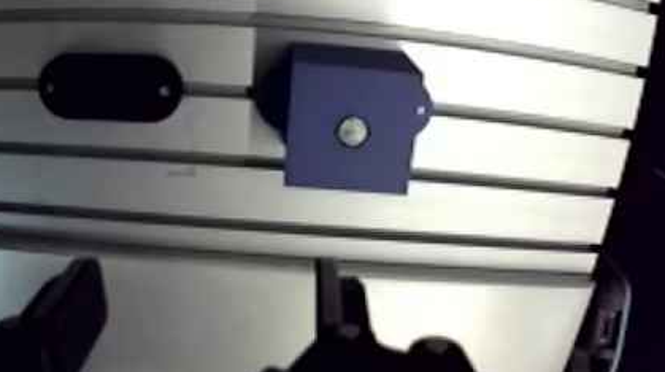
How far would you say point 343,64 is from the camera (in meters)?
0.340

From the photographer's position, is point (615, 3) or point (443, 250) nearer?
point (615, 3)

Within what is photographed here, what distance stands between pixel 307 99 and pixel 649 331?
180.9 centimetres

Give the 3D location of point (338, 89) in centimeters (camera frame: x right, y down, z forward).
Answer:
(0.4, -5.4, 34.0)

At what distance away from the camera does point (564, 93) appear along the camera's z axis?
41.7 centimetres

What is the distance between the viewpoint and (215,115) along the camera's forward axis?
16.26 inches

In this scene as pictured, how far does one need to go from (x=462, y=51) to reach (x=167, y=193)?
0.761 ft

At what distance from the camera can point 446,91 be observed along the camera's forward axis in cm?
41.4

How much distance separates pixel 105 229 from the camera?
1.456ft

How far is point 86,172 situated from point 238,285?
5.63 inches

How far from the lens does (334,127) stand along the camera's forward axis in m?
0.348

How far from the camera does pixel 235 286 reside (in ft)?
1.491

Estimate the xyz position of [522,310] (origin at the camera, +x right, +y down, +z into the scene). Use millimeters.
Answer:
(157, 101, 477)

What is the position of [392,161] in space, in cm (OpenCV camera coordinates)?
(3.5, -1.4, 35.8)

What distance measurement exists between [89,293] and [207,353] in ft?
1.107

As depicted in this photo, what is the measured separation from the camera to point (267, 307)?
0.464 meters

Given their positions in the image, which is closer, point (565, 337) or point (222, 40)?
point (222, 40)

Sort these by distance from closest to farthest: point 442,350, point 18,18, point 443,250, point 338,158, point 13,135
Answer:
1. point 442,350
2. point 338,158
3. point 18,18
4. point 13,135
5. point 443,250

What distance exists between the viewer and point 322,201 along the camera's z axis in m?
0.442

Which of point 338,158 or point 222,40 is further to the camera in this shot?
point 222,40

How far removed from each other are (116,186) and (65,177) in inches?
1.62

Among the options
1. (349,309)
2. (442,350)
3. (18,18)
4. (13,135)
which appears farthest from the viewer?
(13,135)

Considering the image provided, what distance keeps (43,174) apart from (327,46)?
0.758 feet
